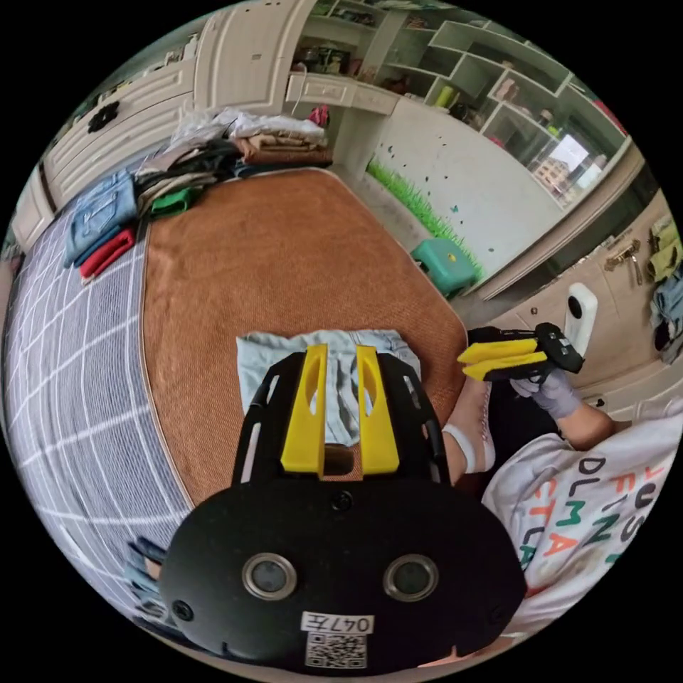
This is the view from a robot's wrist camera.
[request] Point (494, 198): less than 58 centimeters from camera? Write 1 for yes and 0 for no.
[reply] 0
[request] Point (504, 324): less than 60 centimeters from camera? Write 1 for yes and 0 for no.
[reply] 0
[request] Point (485, 203): less than 50 centimeters from camera? Write 1 for yes and 0 for no.
[reply] 0
[request] Point (200, 228): less than 100 centimeters from camera? Write 1 for yes and 0 for no.
[reply] 1
[request] Point (485, 437): less than 70 centimeters from camera? Write 1 for yes and 0 for no.
[reply] 1
[request] Point (446, 425): less than 20 centimeters from camera? Write 1 for yes and 0 for no.
[reply] 0
[request] What's the z-distance of point (203, 242) from the camera? Answer in a sentence.
[reply] The camera's distance to point (203, 242) comes out to 54 centimeters.
